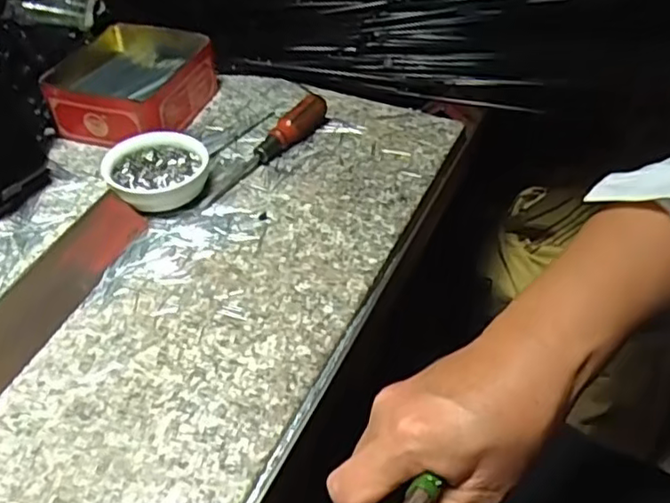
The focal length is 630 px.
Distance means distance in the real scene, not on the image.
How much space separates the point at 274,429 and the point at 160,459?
2.25 inches

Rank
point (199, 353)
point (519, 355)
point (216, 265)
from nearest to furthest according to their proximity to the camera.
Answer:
point (519, 355) → point (199, 353) → point (216, 265)

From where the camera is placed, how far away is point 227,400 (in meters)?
0.335

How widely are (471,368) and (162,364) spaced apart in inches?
6.71

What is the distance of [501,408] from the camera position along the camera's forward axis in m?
0.271

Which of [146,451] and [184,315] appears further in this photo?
[184,315]

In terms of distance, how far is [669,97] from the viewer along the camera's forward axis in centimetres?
83.0

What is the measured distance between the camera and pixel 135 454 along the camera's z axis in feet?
1.023

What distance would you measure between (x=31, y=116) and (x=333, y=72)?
258mm

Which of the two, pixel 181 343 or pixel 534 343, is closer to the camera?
pixel 534 343

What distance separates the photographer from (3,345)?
35.0cm

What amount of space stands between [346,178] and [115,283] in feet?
0.612

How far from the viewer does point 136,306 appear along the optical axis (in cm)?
38.4

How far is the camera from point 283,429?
0.323m

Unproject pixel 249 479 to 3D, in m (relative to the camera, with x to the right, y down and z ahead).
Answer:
(-0.041, 0.109, 0.303)

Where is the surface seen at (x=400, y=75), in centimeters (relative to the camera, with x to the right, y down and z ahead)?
(6.0, -16.1, 58.0)

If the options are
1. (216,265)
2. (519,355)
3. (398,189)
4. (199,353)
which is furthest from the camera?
(398,189)

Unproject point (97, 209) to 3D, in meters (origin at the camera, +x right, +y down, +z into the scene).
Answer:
(-0.160, -0.028, 0.426)

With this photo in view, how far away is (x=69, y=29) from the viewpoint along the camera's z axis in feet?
2.152

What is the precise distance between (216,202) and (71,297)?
123 mm

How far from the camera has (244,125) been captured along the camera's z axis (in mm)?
538

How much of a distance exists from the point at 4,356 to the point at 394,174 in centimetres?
29.1

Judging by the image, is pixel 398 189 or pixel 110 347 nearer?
pixel 110 347
